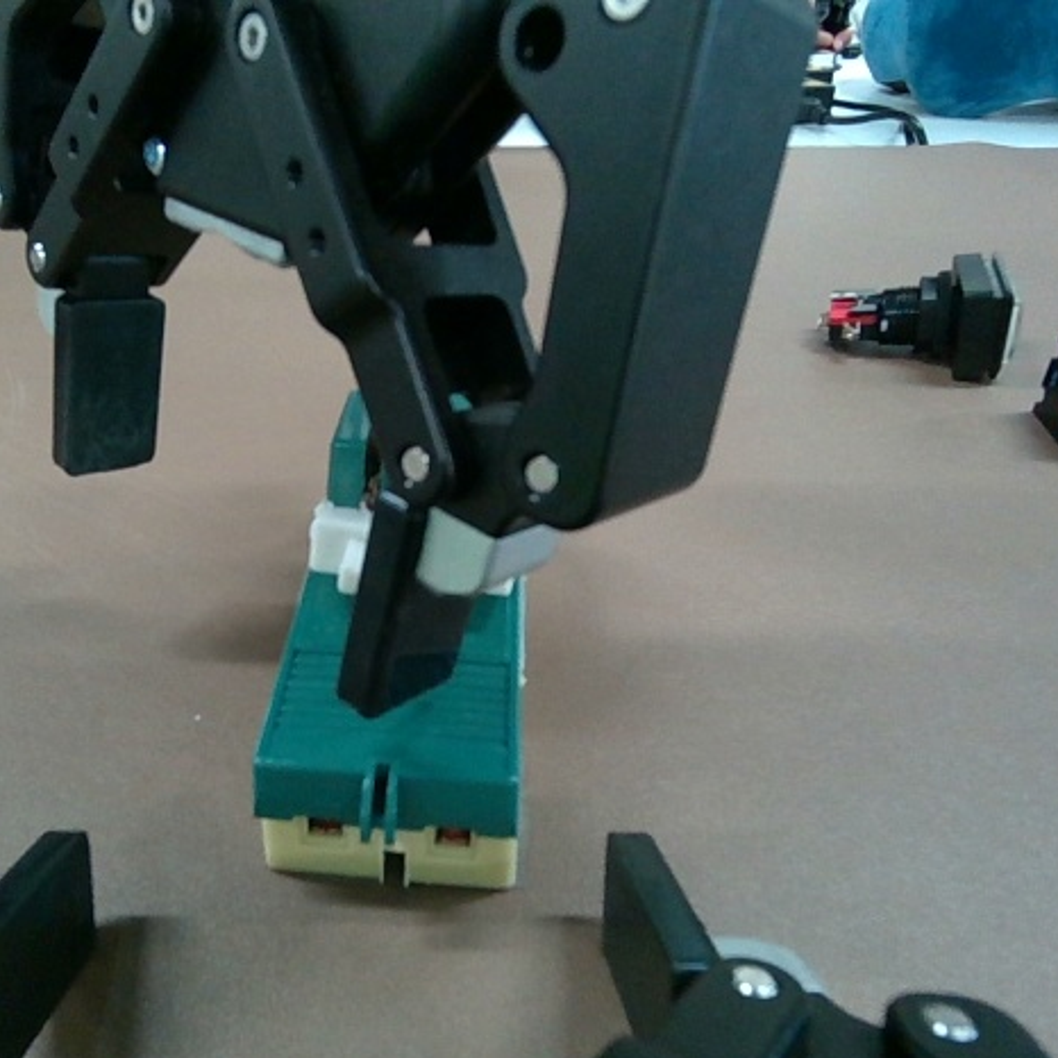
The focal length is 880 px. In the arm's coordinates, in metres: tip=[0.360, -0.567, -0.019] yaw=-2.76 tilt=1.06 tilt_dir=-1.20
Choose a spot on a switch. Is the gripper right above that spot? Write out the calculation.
Switch: at (393, 739)
Spot straight below the gripper: (349, 887)
Offset right in the image ≈ 0.010 m
Offset up in the image ≈ 0.003 m
Image right, in the arm's axes = (cos(yaw), sin(yaw)) = (cos(-2.76), sin(-2.76)) = (-0.928, -0.372)
Image up, in the arm's axes = (-sin(yaw), cos(yaw)) = (0.372, -0.928)
Move = offset right · image right + offset up · image up = 0.010 · (-0.928, -0.372) + 0.003 · (0.372, -0.928) = (-0.008, -0.007) m
New position = tip + move = (0.360, -0.567) + (-0.008, -0.007) = (0.352, -0.574) m
Distance to move = √((-0.008)² + (-0.007)²) = 0.011 m
Lined up (within 0.02 m)? 0.011 < 0.02, so yes
